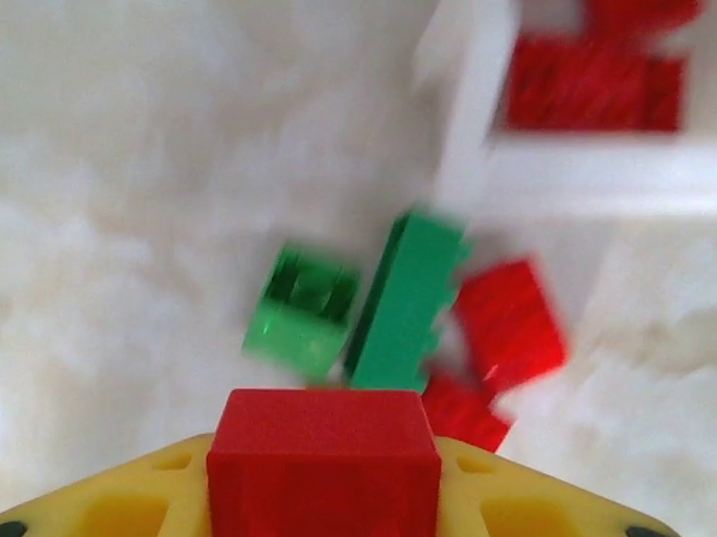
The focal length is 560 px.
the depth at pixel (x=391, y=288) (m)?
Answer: It's about 0.183 metres away.
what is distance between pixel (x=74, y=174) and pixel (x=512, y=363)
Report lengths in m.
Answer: 0.175 metres or so.
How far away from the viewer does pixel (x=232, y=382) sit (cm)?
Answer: Somewhere near 20.7 centimetres.
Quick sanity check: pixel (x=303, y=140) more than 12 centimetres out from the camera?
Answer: Yep.
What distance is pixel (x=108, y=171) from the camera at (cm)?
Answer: Around 20.3 centimetres.
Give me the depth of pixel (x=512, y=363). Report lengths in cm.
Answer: Pixel (x=512, y=363) sits about 19.9 centimetres away.
